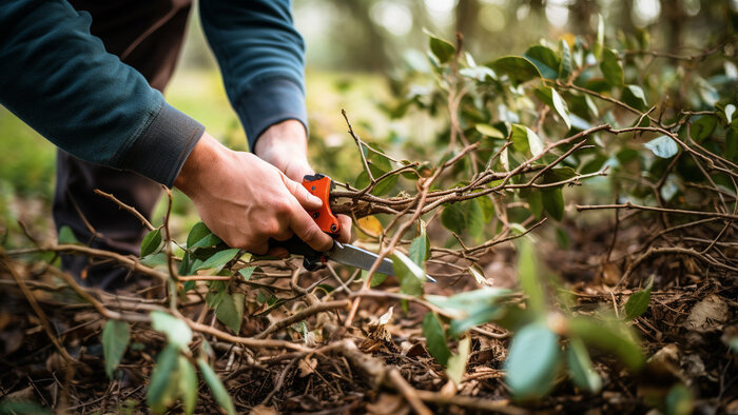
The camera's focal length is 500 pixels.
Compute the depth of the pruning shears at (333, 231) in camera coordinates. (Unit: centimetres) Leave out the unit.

56.6

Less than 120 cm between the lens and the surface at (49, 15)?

Yes

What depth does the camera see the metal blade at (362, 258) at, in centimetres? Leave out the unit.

56.7

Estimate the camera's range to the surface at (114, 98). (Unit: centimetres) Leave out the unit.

50.3

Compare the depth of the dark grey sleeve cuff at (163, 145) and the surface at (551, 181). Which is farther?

surface at (551, 181)

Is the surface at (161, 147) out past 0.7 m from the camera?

No

